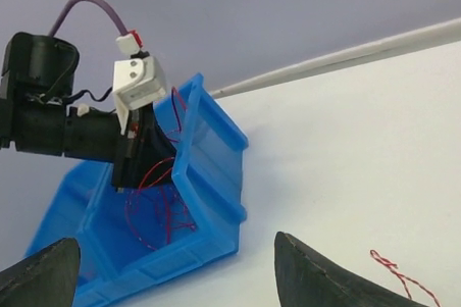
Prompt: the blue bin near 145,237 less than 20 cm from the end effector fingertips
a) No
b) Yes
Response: a

